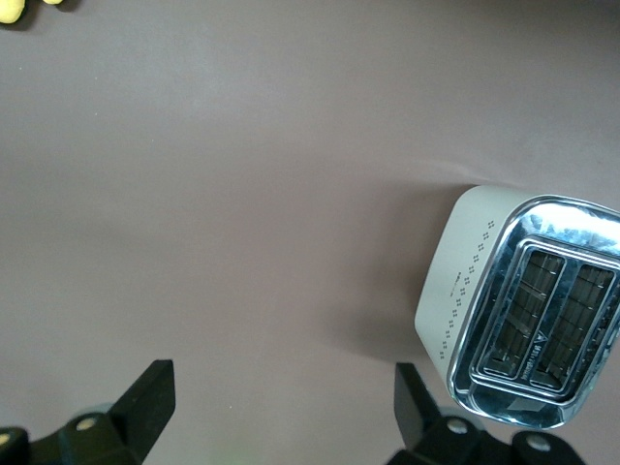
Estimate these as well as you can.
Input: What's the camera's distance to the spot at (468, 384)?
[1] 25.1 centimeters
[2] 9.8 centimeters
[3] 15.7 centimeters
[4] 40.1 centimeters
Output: [4]
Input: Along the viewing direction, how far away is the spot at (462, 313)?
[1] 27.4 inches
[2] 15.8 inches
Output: [2]
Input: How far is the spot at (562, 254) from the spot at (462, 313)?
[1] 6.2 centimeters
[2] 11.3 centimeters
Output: [2]
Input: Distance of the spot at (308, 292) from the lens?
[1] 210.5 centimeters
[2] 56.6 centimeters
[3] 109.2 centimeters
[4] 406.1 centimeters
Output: [2]
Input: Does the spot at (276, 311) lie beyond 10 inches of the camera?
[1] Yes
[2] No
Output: [1]
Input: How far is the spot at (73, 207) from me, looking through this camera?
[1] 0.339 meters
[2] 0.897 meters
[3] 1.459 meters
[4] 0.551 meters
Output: [4]
